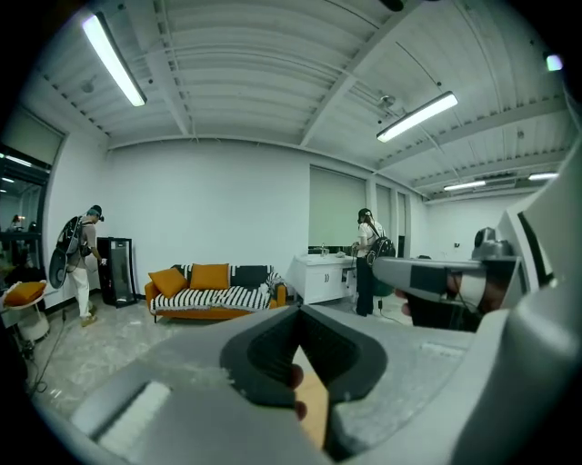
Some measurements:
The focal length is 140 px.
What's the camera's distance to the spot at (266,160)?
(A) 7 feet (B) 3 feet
A
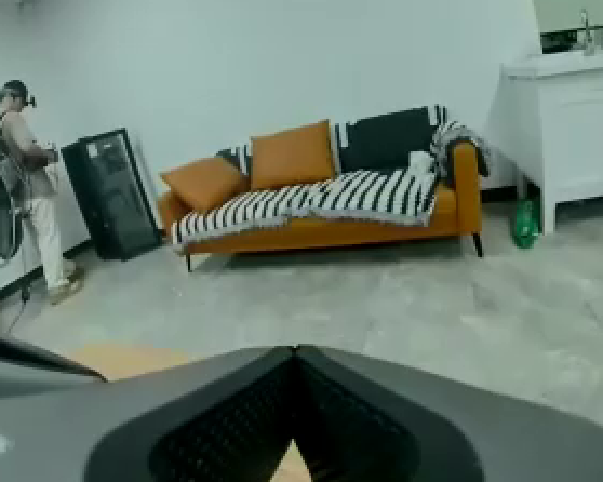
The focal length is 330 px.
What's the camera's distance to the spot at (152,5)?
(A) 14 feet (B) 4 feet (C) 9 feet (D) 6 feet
D
